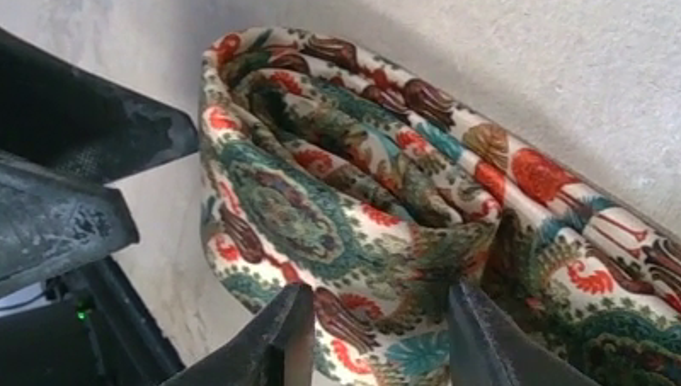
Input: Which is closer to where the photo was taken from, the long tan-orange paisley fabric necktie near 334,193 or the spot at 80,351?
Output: The long tan-orange paisley fabric necktie near 334,193 is closer.
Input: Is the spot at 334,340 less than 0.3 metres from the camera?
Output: yes
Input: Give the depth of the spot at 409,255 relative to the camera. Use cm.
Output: 14.1 centimetres.
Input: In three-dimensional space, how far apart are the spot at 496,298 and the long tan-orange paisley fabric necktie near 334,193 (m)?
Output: I'd say 0.041 metres.
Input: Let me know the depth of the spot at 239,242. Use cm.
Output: I'd estimate 17.5 centimetres.
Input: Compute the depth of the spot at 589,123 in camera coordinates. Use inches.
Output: 5.5 inches from the camera.
